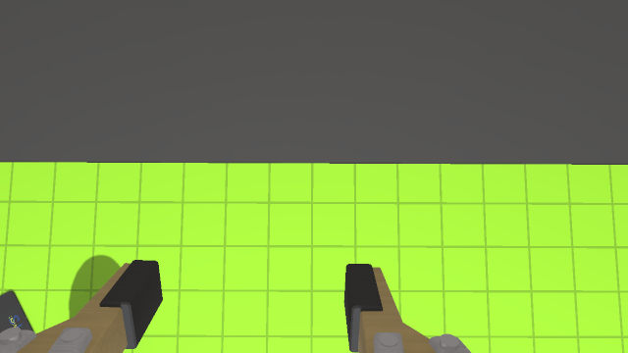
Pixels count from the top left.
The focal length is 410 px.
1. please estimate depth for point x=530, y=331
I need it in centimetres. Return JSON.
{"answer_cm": 26.7}
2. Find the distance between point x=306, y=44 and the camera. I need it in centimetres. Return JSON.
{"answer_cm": 28.7}
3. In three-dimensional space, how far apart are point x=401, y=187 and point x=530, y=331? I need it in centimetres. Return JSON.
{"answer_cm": 12.4}
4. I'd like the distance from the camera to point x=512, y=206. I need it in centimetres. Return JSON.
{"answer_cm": 27.6}
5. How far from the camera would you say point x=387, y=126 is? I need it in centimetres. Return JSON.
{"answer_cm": 28.2}
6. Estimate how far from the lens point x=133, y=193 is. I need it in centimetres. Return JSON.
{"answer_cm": 27.5}
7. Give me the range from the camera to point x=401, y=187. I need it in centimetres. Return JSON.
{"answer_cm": 27.7}
